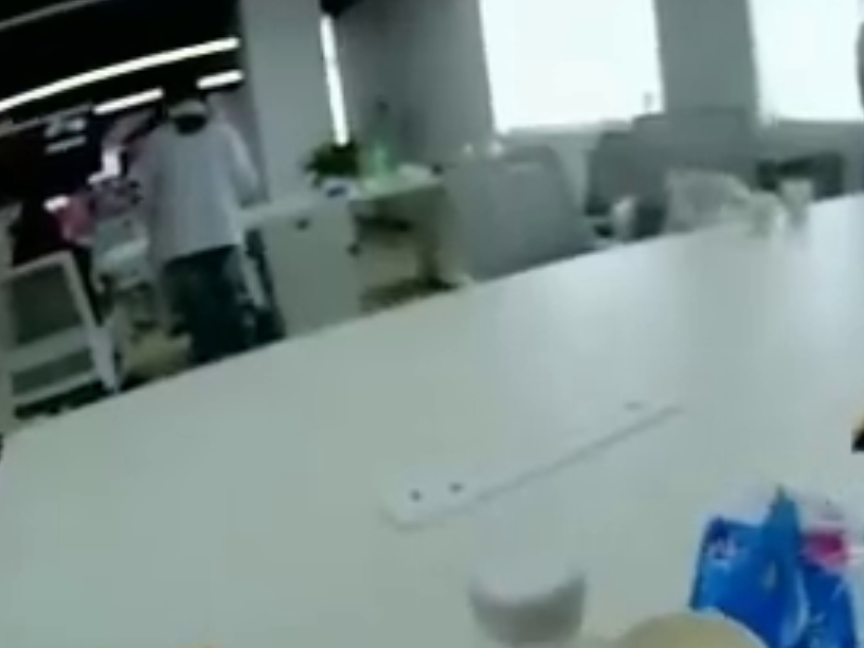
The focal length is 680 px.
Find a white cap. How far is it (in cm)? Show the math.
Position in the image: (522, 598)
Edges: (471, 603), (582, 603)
Apparent span = 582 - 471 = 111 px
Real span: about 3.0 cm
Distance from the camera = focal length * real span / apparent span = 680 * 3.0 / 111 = 18.4 cm
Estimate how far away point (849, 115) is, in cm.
235.3
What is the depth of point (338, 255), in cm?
300.1
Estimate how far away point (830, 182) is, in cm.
241.6
